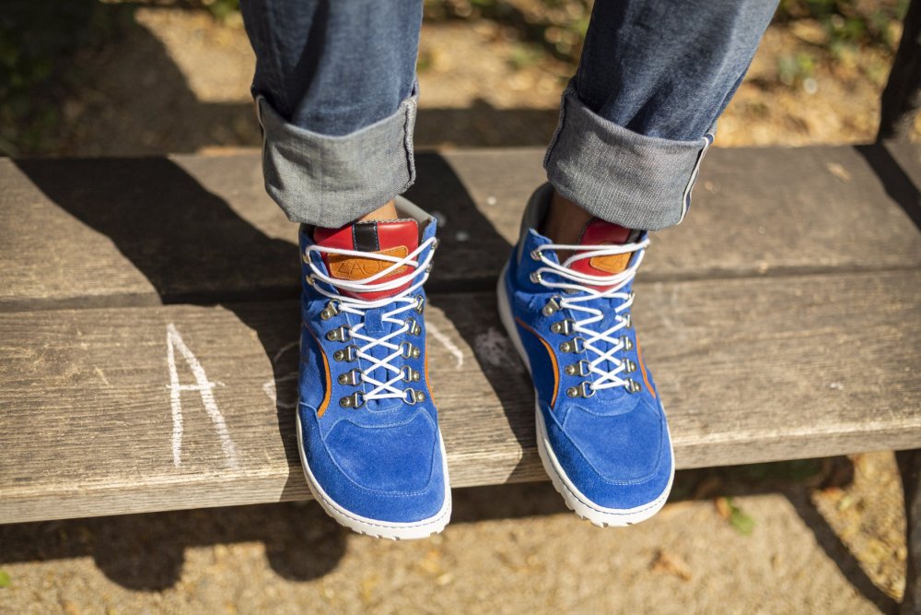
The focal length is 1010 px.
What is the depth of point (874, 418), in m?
0.851
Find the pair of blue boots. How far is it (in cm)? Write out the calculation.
Location: (391, 375)
Edge pixels: (300, 361), (654, 386)
Span in the image = √((654 − 300)² + (386 − 361)²) = 355 px
Actual span ≈ 26.3 cm
Depth = focal length × actual span / span in the image = 1010 × 26.3 / 355 = 74.8 cm
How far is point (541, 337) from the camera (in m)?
0.797
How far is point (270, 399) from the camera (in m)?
0.799
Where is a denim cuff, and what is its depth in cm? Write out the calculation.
Location: (621, 169)
Edge pixels: (551, 141), (689, 196)
Span in the image = √((689 − 551)² + (196 − 141)²) = 149 px
Actual span ≈ 10.2 cm
Depth = focal length × actual span / span in the image = 1010 × 10.2 / 149 = 69.1 cm
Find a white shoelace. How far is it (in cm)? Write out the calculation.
Location: (387, 316)
Edge pixels: (367, 252), (389, 397)
Span in the image = √((389 − 367)² + (397 − 252)²) = 147 px
Actual span ≈ 10.9 cm
Depth = focal length × actual span / span in the image = 1010 × 10.9 / 147 = 74.9 cm
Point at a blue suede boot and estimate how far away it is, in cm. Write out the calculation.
Location: (589, 370)
Edge pixels: (545, 184), (625, 525)
Span in the image = √((625 − 545)² + (525 − 184)²) = 350 px
Actual span ≈ 26.6 cm
Depth = focal length × actual span / span in the image = 1010 × 26.6 / 350 = 76.8 cm
